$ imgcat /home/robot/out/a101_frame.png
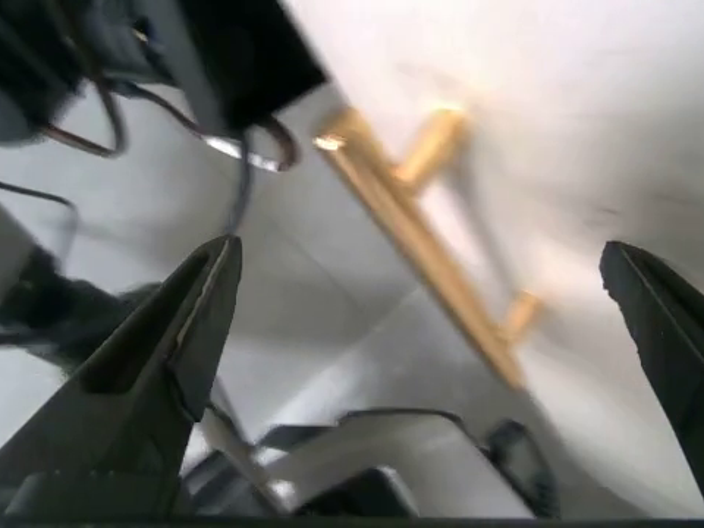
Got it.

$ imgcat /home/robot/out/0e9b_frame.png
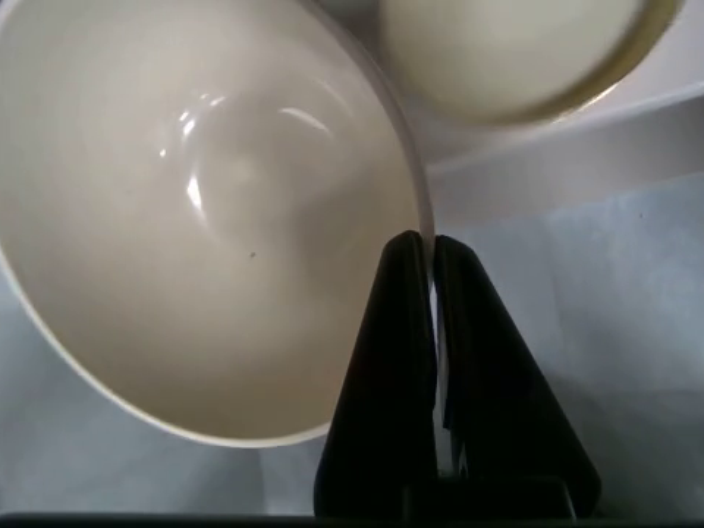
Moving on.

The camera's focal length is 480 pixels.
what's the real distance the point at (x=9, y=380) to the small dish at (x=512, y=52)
61.2 centimeters
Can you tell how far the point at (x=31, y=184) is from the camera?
17.3 centimeters
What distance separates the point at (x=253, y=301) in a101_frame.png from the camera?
79.2 centimeters
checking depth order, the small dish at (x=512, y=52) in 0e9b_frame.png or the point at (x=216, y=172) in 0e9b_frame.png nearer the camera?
the point at (x=216, y=172) in 0e9b_frame.png
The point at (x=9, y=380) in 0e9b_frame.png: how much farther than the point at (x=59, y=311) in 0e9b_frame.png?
39.3 centimeters
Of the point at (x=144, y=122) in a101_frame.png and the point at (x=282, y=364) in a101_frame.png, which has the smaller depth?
the point at (x=144, y=122) in a101_frame.png
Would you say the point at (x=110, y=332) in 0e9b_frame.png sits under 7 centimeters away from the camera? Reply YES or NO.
NO
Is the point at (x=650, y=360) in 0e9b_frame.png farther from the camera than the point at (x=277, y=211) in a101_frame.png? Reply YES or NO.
NO
